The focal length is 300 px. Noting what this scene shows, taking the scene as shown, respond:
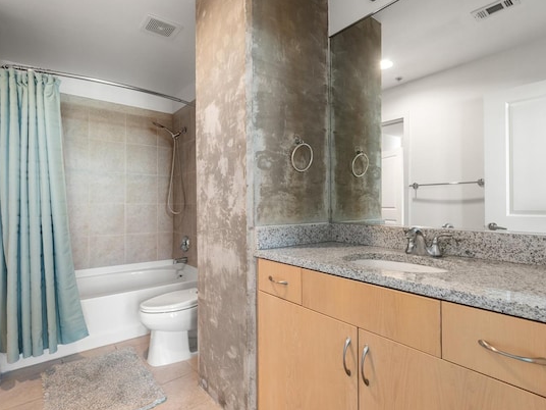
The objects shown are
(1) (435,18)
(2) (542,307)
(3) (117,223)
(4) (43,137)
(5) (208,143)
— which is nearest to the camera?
(2) (542,307)

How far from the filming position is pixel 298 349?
3.95 ft

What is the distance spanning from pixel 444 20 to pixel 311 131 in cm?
79

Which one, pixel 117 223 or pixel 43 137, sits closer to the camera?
pixel 43 137

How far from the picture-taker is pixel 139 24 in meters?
2.20

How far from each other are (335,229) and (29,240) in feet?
6.62

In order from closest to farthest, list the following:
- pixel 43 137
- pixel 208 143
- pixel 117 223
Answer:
pixel 208 143, pixel 43 137, pixel 117 223

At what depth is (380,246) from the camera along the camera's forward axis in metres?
1.53

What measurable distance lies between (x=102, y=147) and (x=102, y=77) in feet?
2.25

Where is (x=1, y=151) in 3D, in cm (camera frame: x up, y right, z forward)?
(34, -174, 203)

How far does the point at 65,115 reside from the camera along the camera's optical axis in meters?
3.01

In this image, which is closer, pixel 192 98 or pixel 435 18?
pixel 435 18

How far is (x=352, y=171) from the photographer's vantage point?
1.74 m

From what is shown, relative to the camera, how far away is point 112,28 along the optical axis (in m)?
2.23

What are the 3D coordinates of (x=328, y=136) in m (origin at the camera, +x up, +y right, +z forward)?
(0.41, 0.34, 1.80)

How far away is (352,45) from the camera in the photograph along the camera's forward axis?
171 cm

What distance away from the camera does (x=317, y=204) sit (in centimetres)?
173

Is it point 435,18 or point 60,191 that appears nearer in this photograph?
point 435,18

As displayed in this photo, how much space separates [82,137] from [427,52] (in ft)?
10.2

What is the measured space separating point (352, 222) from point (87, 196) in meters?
2.71

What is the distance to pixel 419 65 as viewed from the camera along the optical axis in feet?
4.72

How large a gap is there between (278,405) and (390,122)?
1435 millimetres

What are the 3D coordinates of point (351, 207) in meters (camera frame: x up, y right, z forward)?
(-0.01, 0.46, 1.73)
